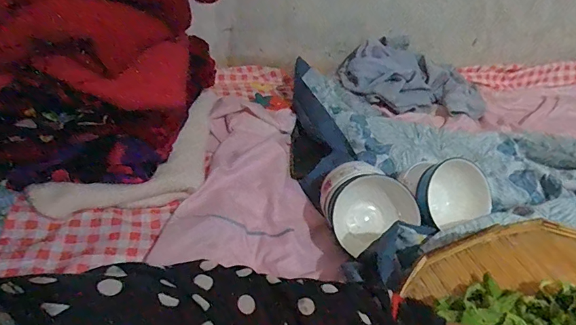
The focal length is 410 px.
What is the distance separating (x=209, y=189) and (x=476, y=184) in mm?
460

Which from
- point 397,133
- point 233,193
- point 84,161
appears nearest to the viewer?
point 84,161

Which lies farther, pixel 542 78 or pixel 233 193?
pixel 542 78

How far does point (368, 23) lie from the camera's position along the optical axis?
1.113m

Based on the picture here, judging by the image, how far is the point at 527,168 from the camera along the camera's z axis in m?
0.819

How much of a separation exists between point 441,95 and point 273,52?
454mm

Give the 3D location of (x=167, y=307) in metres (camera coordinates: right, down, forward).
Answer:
(-0.068, 0.082, 0.230)

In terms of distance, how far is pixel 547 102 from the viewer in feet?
3.642

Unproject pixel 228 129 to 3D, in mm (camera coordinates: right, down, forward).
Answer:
(-118, -66, 813)

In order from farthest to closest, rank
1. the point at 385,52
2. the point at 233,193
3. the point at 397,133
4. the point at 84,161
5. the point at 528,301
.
the point at 385,52 > the point at 397,133 > the point at 233,193 > the point at 84,161 > the point at 528,301

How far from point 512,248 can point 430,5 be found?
81.1 centimetres

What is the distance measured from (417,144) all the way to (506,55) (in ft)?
1.919

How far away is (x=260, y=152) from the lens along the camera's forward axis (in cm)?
76.6

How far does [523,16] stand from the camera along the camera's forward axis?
1151 mm

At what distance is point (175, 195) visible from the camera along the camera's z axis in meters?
0.682

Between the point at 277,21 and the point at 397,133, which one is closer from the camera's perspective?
the point at 397,133

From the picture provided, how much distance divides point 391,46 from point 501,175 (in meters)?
0.484

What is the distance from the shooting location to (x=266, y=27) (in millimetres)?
1058

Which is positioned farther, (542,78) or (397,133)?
(542,78)

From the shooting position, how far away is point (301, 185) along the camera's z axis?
0.775 m

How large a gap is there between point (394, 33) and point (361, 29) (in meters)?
0.090

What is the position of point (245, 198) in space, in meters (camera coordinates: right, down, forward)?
(-0.073, 0.062, 0.693)

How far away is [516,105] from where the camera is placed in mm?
1075
